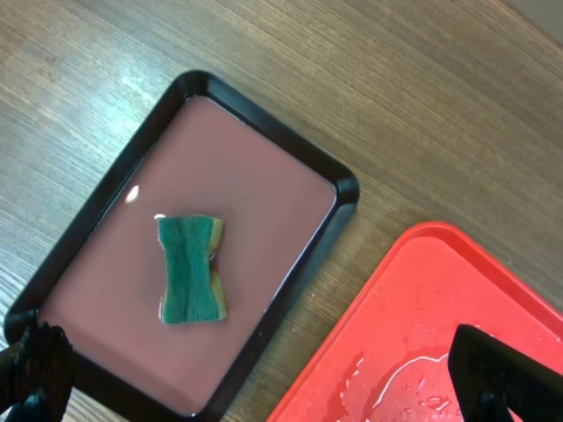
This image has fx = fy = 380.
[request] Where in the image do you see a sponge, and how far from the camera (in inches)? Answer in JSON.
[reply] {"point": [191, 269], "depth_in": 12.6}
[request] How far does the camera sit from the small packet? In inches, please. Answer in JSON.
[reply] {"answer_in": null}
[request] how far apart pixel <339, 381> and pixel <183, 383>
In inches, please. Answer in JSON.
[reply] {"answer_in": 5.7}
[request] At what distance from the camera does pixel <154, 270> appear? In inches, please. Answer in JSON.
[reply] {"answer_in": 13.2}
